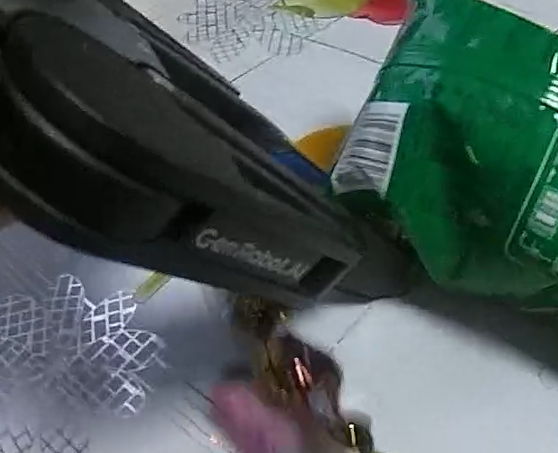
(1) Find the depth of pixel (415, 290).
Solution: It's about 213 millimeters away.
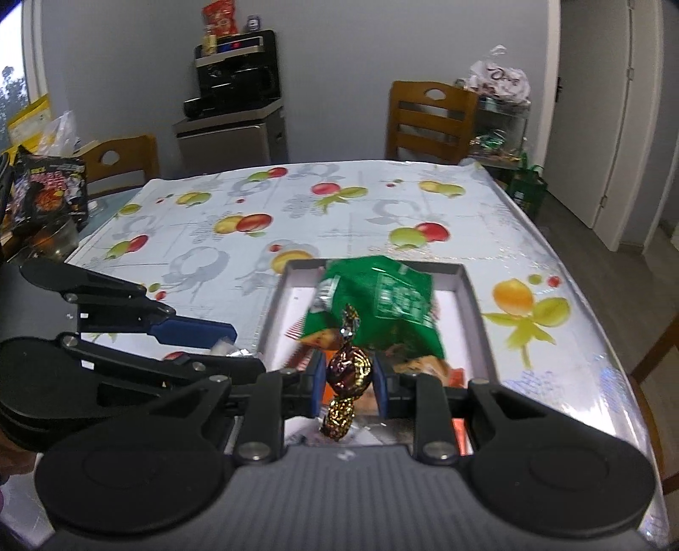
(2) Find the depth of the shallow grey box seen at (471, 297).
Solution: It's about 296 millimeters away.
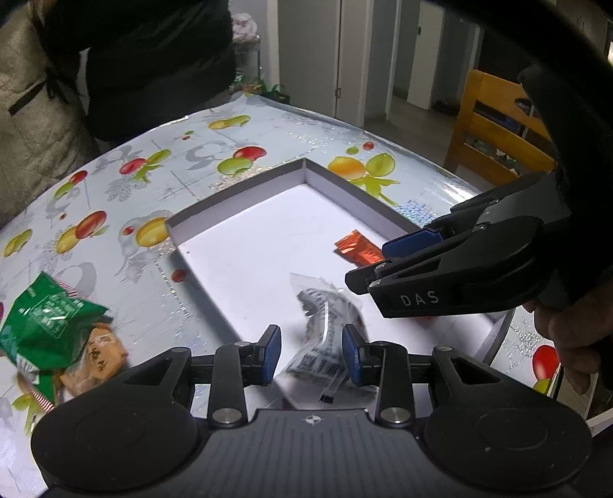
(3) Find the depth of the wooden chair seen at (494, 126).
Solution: It's about 659 millimeters away.
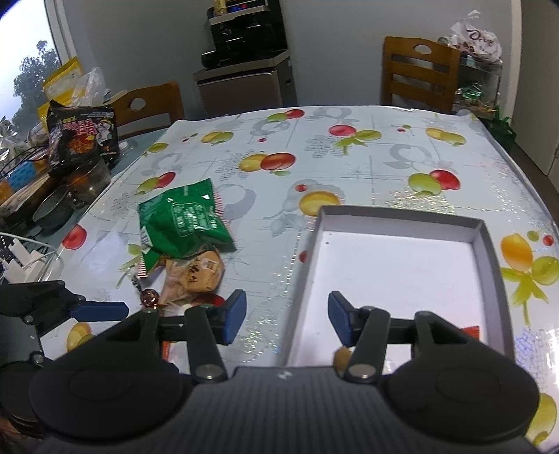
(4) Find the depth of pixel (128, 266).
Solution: It's about 325 millimeters away.
